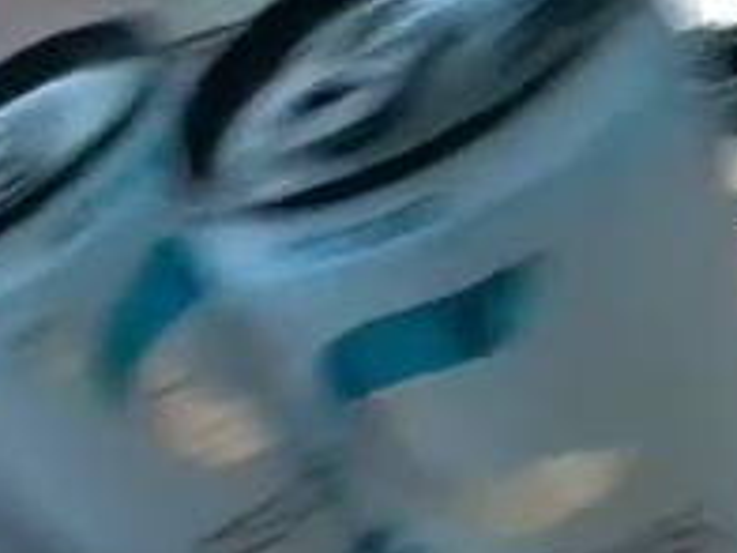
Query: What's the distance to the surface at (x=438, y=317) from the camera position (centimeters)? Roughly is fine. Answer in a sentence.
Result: Along the camera's viewing axis, the surface at (x=438, y=317) is 12 centimeters out.
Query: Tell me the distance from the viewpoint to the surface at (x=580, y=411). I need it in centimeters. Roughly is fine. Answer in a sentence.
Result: The surface at (x=580, y=411) is at a depth of 13 centimeters.
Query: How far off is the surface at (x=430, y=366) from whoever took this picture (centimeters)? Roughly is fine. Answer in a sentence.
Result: From where the picture was taken, the surface at (x=430, y=366) is about 13 centimeters away.
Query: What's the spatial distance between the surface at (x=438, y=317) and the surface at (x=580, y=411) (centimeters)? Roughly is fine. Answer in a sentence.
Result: A string stretched from the surface at (x=438, y=317) to the surface at (x=580, y=411) would measure 2 centimeters.
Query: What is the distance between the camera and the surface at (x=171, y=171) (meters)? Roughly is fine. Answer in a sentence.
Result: Seen from the camera, the surface at (x=171, y=171) lies at a depth of 0.14 meters.
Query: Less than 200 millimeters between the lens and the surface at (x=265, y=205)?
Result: Yes.
